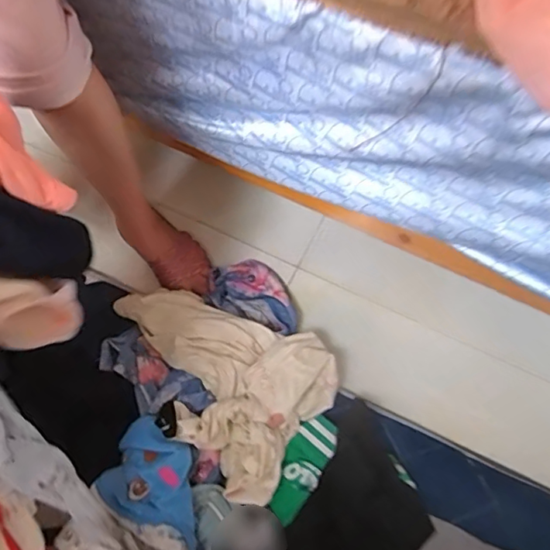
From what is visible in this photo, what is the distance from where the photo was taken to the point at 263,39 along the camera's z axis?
0.473 metres

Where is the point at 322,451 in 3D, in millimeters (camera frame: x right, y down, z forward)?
(64, 236, 713)

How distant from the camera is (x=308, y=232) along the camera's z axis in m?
1.035

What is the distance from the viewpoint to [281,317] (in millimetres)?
797

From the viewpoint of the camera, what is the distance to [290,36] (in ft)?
1.554

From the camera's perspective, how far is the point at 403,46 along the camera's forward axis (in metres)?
0.431

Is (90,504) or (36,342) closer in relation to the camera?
(36,342)

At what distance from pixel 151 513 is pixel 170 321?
9.78 inches

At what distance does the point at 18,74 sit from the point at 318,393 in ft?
1.716

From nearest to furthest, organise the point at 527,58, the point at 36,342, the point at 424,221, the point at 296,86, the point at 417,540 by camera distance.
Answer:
the point at 527,58
the point at 36,342
the point at 296,86
the point at 424,221
the point at 417,540

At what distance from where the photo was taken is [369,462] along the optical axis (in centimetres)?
69.3

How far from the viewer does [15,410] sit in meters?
0.529

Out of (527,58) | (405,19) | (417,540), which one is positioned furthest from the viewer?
(417,540)

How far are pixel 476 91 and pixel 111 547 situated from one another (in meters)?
0.594

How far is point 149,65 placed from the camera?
2.011ft

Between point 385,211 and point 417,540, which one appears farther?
point 417,540

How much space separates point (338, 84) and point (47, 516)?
2.163ft

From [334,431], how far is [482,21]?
1.703ft

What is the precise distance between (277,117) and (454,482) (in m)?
0.527

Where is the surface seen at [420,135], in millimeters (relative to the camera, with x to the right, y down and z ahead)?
(134, -129, 491)

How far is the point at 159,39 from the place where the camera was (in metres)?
0.557

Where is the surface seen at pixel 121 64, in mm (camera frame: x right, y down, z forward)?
(-183, -251, 636)

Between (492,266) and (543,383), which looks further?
(543,383)
